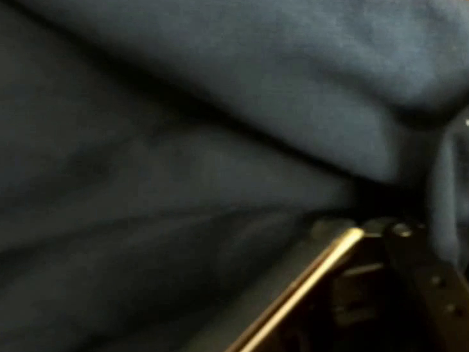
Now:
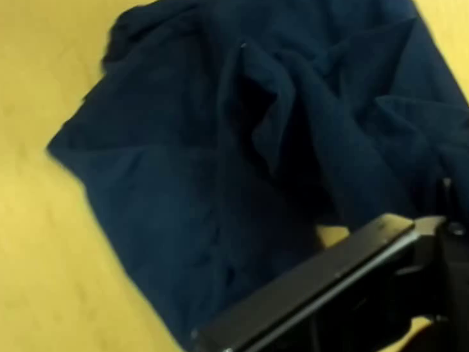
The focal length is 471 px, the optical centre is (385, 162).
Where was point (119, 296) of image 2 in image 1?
out of view
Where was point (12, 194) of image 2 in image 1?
out of view
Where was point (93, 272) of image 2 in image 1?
out of view
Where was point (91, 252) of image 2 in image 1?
out of view
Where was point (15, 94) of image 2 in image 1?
out of view
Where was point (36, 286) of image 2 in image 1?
out of view
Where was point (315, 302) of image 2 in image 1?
on the gripper
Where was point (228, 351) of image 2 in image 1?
on the gripper
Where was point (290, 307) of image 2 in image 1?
on the gripper
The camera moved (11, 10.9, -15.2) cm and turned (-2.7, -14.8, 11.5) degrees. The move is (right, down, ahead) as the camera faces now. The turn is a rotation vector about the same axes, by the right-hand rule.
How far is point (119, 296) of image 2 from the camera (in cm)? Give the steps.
Match in image 1: out of view, so can't triangulate
Estimated depth ≈ 36.6 cm
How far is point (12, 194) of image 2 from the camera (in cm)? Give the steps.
Match in image 1: out of view, so can't triangulate
Estimated depth ≈ 33.2 cm
